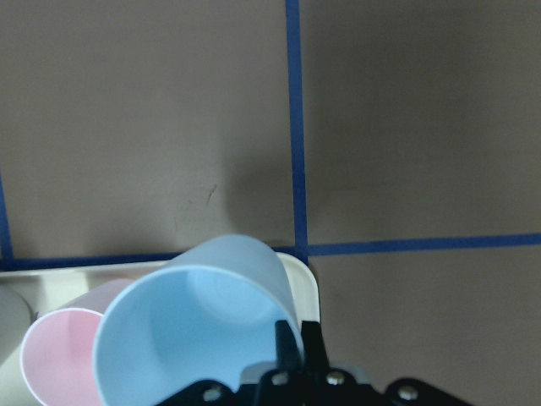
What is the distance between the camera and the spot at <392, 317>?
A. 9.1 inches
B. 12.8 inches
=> B. 12.8 inches
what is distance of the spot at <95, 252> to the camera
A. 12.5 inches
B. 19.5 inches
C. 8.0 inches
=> A. 12.5 inches
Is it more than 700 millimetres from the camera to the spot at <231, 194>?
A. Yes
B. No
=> B. No
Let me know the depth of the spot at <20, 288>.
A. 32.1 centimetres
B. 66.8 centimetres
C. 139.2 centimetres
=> A. 32.1 centimetres
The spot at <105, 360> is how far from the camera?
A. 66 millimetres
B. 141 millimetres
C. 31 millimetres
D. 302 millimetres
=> B. 141 millimetres
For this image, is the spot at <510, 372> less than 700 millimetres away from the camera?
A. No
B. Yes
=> B. Yes
